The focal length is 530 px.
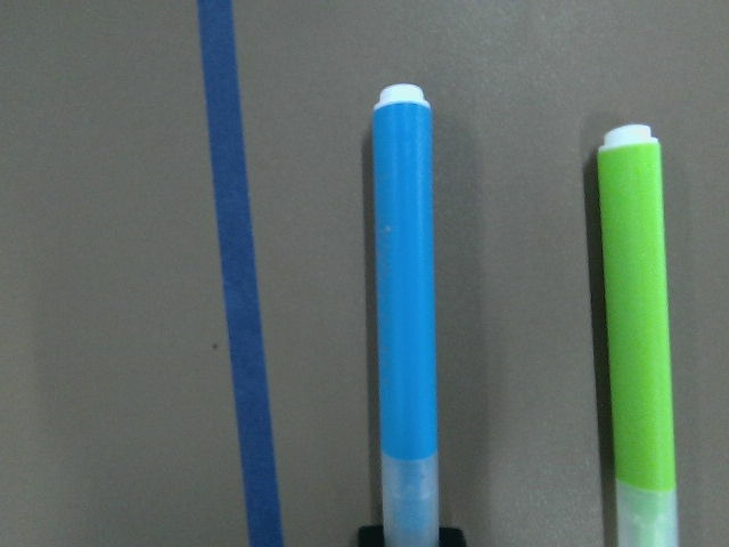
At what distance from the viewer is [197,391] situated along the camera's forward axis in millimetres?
153

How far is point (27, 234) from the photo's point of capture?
0.153m

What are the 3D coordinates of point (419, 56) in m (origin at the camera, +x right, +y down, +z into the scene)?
(0.016, -0.061, 0.150)

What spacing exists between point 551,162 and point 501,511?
10.1 cm

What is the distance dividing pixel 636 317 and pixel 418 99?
0.269ft

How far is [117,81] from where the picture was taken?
152mm

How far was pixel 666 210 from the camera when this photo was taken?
0.490 ft

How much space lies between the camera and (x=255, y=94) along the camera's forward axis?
0.496 feet

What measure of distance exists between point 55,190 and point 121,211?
0.020 m

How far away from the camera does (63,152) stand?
15.2 cm

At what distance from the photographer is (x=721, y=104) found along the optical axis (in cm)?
14.9

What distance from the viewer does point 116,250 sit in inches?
6.01

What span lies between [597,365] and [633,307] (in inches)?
0.84

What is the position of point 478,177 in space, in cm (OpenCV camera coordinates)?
(3.3, -2.7, 15.0)

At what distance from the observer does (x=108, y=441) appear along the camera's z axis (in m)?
0.154

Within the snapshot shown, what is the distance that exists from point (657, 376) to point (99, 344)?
15.5 centimetres

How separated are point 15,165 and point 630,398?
7.29 inches

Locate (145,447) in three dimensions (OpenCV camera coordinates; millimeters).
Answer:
(-64, 51, 153)
